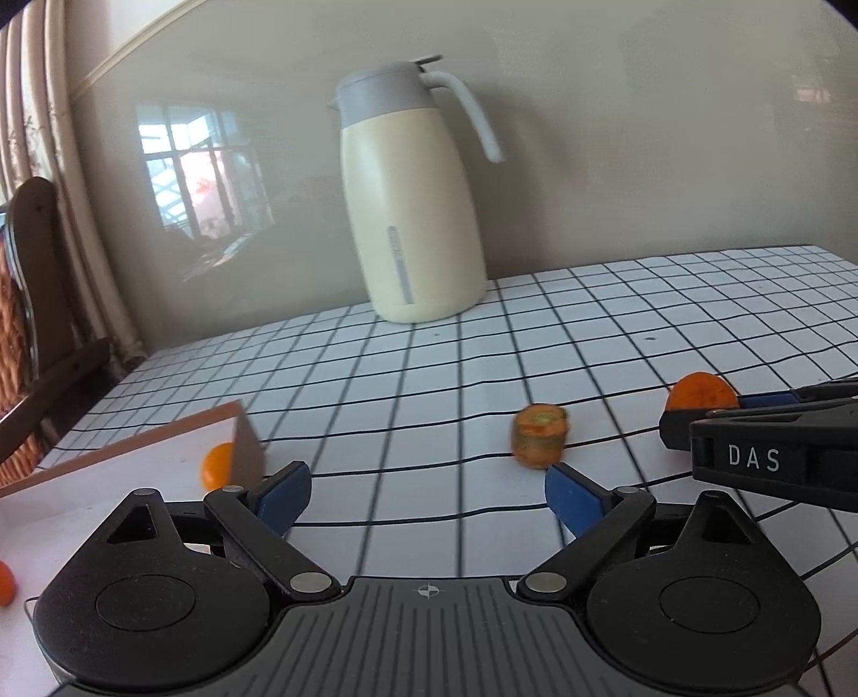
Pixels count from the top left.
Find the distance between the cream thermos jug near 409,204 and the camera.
0.354 metres.
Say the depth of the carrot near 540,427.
0.197 metres.
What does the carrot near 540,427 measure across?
0.028 metres.
